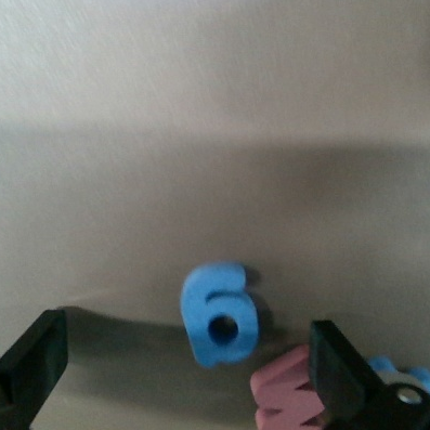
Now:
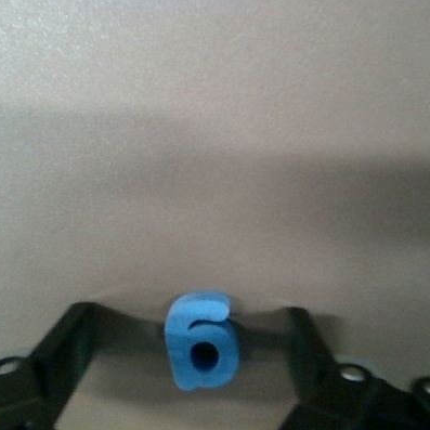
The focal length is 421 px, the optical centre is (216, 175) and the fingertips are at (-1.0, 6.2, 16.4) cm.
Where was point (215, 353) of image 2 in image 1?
[233, 326]
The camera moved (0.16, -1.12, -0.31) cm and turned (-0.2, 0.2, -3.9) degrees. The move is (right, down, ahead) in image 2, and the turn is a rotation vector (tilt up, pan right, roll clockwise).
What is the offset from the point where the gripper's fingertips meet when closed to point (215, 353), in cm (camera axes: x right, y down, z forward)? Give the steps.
Same point in image 1: (233, 326)
Lens distortion: small
Without the rotation = (233, 326) rotated by (0.2, -0.2, 3.9) degrees = (221, 325)
Parallax in y = 325 - 353 = -28 px
Pixels from centre = 325 - 175 = 150 px
Depth = (focal length × move down - pixels from centre × move ahead) / parallax = (421 × (-1.12) - 150 × (-0.31)) / (-28) = (-471.52 - (-46.5)) / (-28) = -425.02 / (-28) = 15.2 cm
Right of the camera = (x - centre x) × depth / focal length = (215 - 216) × 15.2 / 421 = 0.0 cm
Down from the camera = (y - centre y) × depth / focal length = (353 - 175) × 15.2 / 421 = 6.4 cm
Offset = (right, down, depth) - fingertips = (0.0, 6.4, 15.2) - (-1.0, 6.2, 16.4) = (1.0, 0.2, -1.2) cm
Is that point where the fingertips would close? yes
